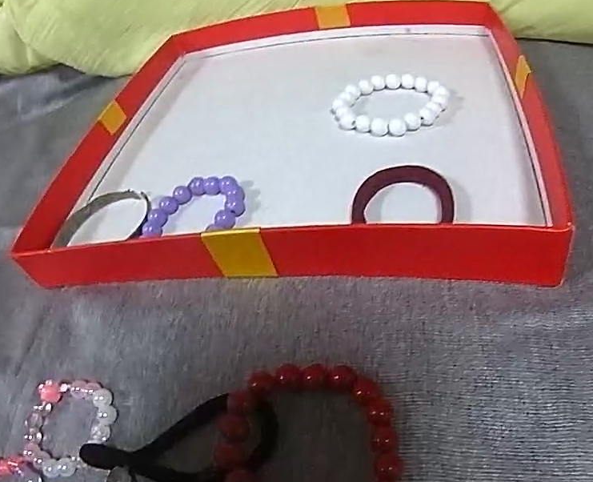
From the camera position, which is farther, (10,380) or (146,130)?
(146,130)

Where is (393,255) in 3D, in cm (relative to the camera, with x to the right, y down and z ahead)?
(3.6, 0.4, 18.3)

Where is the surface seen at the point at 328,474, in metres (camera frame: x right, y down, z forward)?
(0.011, 0.072, 0.141)

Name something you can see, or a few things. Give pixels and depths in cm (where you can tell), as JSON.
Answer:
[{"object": "silver bangle", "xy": [107, 212]}, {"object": "ring", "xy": [187, 455]}, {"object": "maroon band", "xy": [410, 192]}, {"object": "purple bead bracelet", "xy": [200, 206]}, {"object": "dark red bead bracelet", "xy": [315, 455]}, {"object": "red box", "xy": [148, 259], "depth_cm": 21.3}]

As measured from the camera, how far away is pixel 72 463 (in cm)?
16.2

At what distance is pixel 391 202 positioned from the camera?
21.8cm

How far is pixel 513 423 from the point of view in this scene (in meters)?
0.140

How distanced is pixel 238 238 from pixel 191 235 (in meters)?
0.020

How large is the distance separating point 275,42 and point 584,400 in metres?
0.350

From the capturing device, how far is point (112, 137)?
1.072ft

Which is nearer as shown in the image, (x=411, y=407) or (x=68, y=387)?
(x=411, y=407)

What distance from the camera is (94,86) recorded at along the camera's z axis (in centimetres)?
47.8

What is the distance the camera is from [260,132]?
289mm

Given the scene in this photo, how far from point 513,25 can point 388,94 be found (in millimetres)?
154

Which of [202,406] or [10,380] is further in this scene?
[10,380]

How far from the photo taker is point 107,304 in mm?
222

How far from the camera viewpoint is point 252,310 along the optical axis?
197 millimetres
